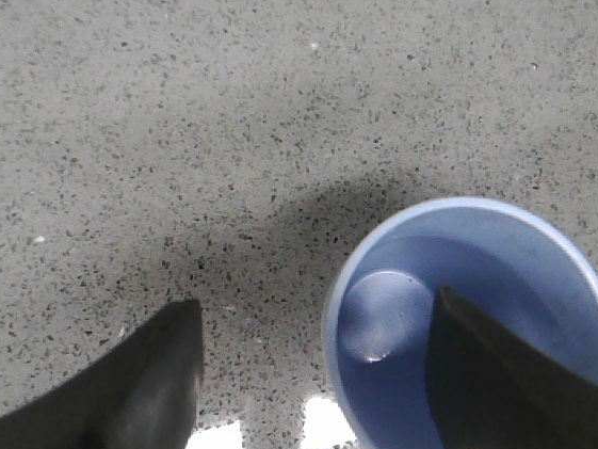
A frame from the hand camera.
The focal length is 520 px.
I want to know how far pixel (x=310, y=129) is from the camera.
about 25.3 centimetres

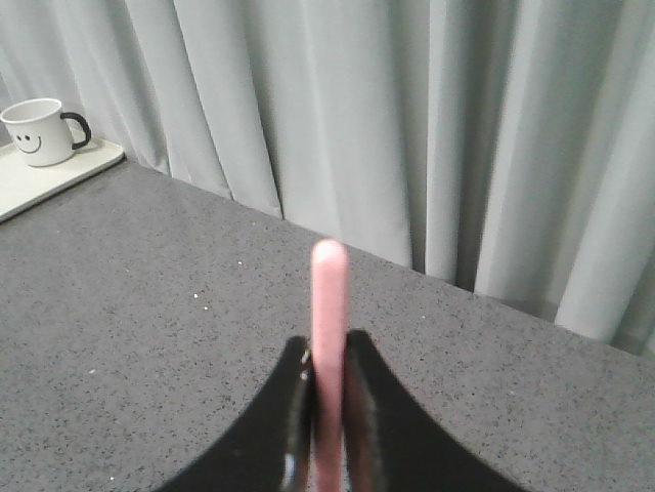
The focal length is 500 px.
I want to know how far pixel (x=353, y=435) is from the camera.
about 7.3 centimetres

